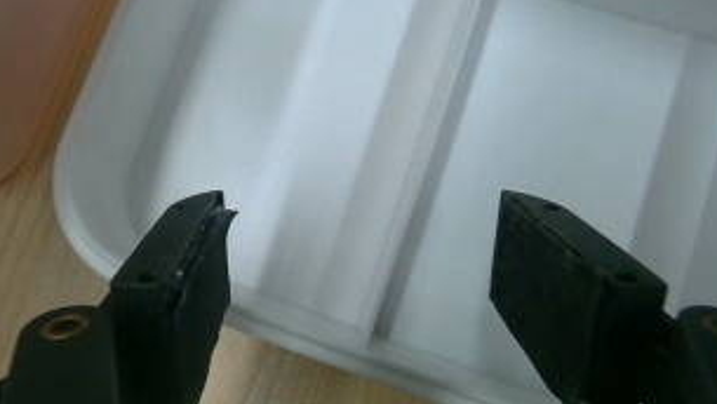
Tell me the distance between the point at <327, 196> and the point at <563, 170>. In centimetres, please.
6.6 centimetres
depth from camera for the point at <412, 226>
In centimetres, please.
14.3 centimetres
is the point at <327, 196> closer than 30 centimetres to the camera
yes
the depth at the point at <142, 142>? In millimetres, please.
138 millimetres
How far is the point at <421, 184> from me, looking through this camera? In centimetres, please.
14.4 centimetres
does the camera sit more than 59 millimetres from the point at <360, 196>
yes
